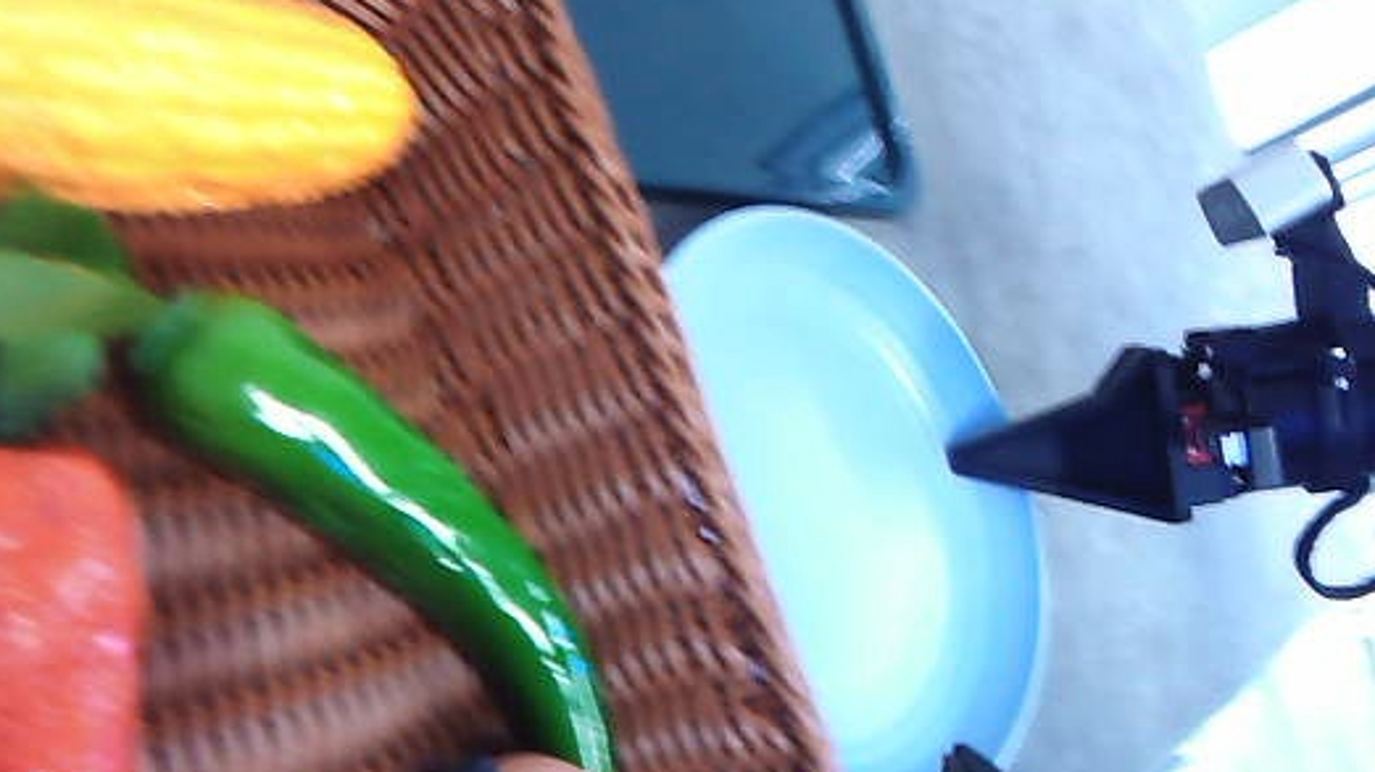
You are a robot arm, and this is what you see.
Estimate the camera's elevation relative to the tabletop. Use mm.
237
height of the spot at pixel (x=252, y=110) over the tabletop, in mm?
44
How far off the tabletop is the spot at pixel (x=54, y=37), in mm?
52
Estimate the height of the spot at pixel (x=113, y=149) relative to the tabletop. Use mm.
40
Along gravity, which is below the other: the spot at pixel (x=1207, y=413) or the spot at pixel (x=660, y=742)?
spot at pixel (x=660, y=742)
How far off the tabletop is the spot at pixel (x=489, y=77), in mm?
41
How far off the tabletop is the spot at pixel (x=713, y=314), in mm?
0
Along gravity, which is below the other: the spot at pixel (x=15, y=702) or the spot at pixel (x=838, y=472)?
spot at pixel (x=838, y=472)
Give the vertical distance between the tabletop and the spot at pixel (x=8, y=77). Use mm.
49
